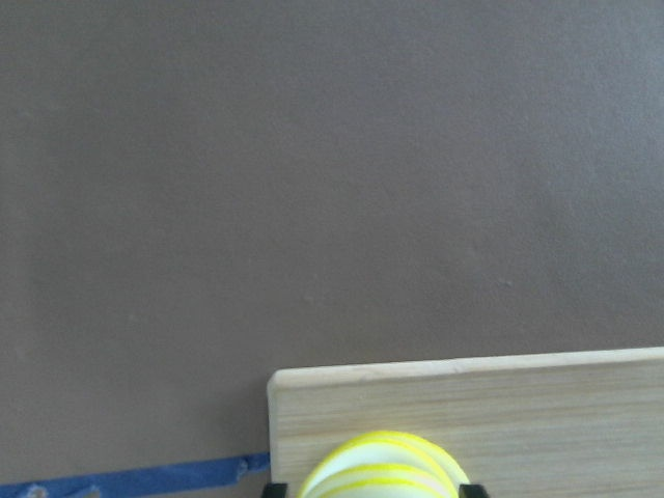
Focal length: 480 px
In this image, the depth of point (1,337) is roughly 18.0 cm.
Measured point to point, point (573,271) and point (40,320) are 20.5 cm apart.
Measured from the camera, the farther of point (584,67) and point (492,433) is point (584,67).
The straight-line distance between point (584,67) and point (491,120) is 4.4 cm.
Point (491,120) sits 19.0 cm from the camera.
Measured point to point, point (282,137) and point (492,433) are 13.2 cm apart.
The estimated depth of point (573,271) from the camera is 18.7 cm.
The image puts point (282,137) at a depth of 18.8 cm.
